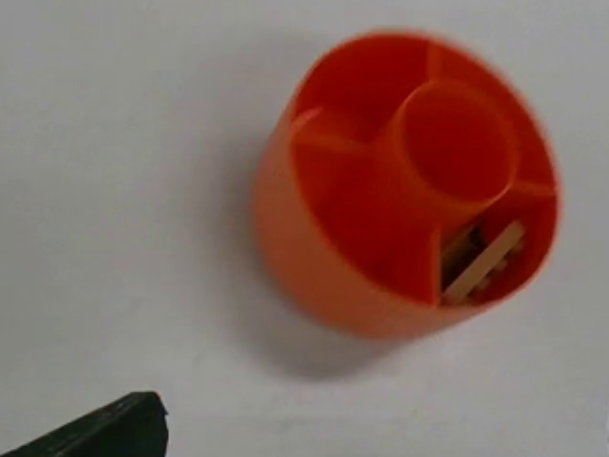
Input: i need the depth for the point at (230, 262)
I need it in centimeters.
Output: I'd estimate 42.0 centimeters.
Input: Tell me the distance from the camera to the point at (544, 272). I need it in centimeters.
Output: 48.4 centimeters.
Input: How far is the point at (452, 368) from me, looking through this camera (centimeters)?
Output: The depth is 43.7 centimeters.
Input: what's the real distance the point at (230, 262) to the point at (544, 272)
I need it in centimeters.
Output: I'd say 20.9 centimeters.
Input: What is the true 3D distance from the point at (148, 115) to the point at (0, 94) (centimeters)?
Output: Somewhere around 7.2 centimeters.
Input: Determine the distance from the point at (452, 368) to the point at (305, 373). I need it in centimeters.
Output: roughly 9.3 centimeters
Input: How far away from the viewer does the point at (148, 115) sit (centimeters)?
Output: I'd estimate 43.7 centimeters.
Input: How far away from the viewer does the point at (219, 108) sit (centimeters)?
Output: Looks like 45.3 centimeters.
